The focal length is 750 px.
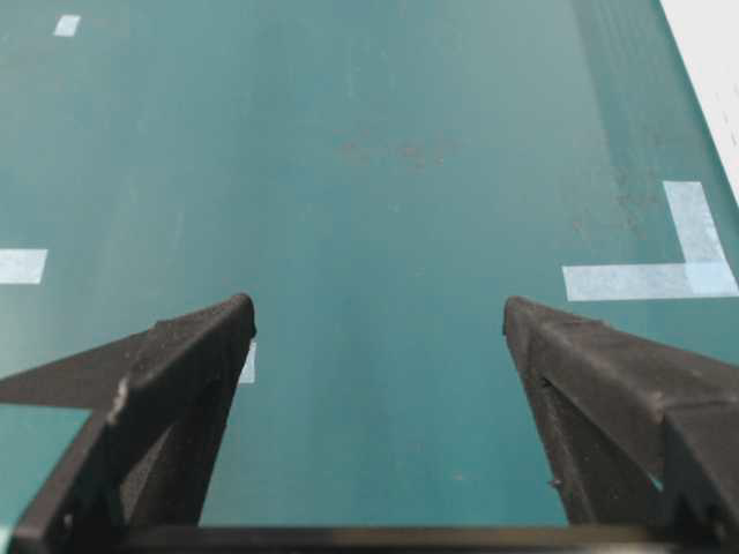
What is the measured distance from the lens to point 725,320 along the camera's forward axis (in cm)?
30.7

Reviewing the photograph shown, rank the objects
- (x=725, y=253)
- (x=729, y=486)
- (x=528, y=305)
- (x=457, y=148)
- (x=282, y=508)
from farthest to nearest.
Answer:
(x=457, y=148), (x=725, y=253), (x=282, y=508), (x=528, y=305), (x=729, y=486)

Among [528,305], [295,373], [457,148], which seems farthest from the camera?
[457,148]

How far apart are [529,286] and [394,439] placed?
90mm

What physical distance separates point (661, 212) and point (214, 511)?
0.232 m

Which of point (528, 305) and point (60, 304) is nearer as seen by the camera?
point (528, 305)

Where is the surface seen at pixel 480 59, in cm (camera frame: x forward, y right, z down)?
(40.1, 6.2, -12.2)

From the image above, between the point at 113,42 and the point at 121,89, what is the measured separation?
0.040 meters

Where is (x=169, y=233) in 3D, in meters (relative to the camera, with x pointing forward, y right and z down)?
(0.328, -0.085, -0.024)

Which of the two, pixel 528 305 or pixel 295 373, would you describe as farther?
pixel 295 373

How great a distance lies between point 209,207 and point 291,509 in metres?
0.145

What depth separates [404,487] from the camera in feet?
0.864

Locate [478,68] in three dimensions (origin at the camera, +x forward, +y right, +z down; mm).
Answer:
(397, 60, -116)

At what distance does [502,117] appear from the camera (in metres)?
0.375

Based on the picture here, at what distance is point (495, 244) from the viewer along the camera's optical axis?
32.8 cm

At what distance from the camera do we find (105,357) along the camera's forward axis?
0.107 m

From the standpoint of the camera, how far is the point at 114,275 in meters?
0.314

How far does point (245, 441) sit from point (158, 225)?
112mm

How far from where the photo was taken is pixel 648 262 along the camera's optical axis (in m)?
0.323

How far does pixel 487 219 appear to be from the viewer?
33.6 cm

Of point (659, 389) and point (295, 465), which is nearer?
point (659, 389)

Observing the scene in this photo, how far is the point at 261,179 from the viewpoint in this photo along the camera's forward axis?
13.69 inches

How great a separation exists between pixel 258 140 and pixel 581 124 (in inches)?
6.30
